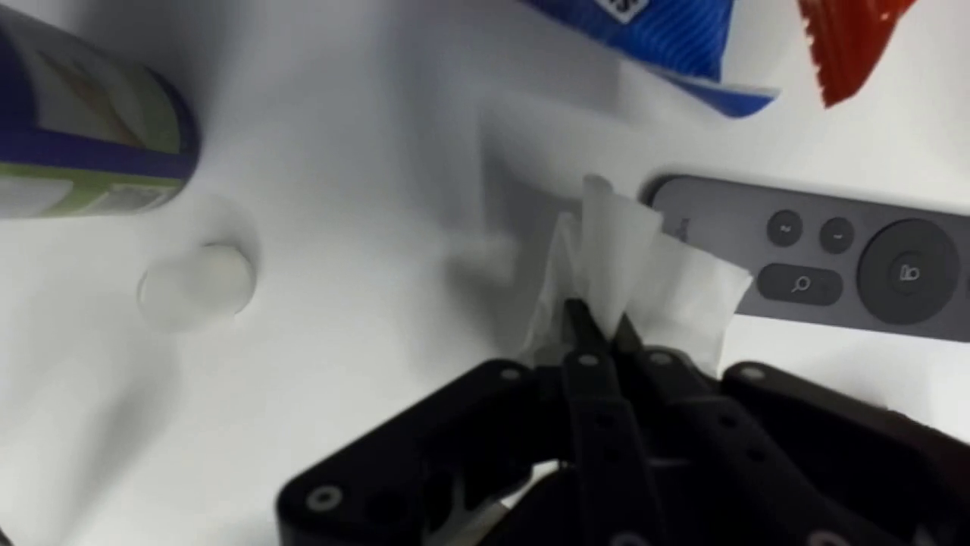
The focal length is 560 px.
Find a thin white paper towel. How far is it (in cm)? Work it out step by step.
Pixel: (675, 293)
Opposite edges: (546, 263), (724, 332)
Apparent size = √((724 - 546)² + (332 - 263)²) = 191 px
Real size ≈ 5.9 cm
Depth = focal length · real size / apparent size = 560 · 5.9 / 191 = 17.3 cm
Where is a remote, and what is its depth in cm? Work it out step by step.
Pixel: (803, 254)
Opposite edges: (800, 321), (819, 195)
Apparent size = √((819 - 800)² + (321 - 195)²) = 127 px
Real size ≈ 4.6 cm
Depth = focal length · real size / apparent size = 560 · 4.6 / 127 = 20.3 cm
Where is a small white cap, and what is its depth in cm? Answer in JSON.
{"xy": [198, 286], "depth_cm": 16.4}
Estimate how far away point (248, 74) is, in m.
0.188
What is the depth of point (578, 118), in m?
0.196
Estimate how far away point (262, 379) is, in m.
0.203
